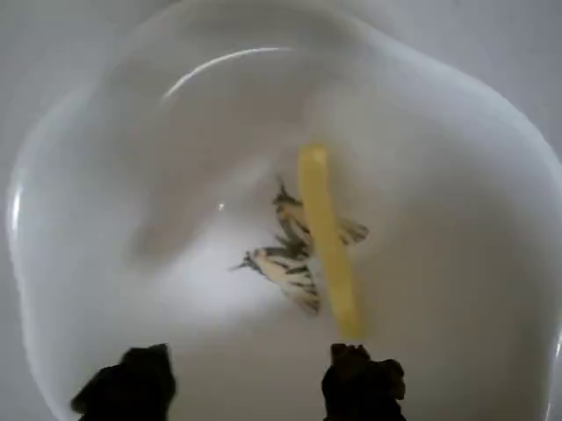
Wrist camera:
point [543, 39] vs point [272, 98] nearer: Point [543, 39]
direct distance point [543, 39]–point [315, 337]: 13.9 centimeters
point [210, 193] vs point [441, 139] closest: Point [441, 139]
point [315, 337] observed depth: 17.8 centimeters
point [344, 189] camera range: 16.7 centimeters
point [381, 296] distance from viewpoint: 16.9 centimeters
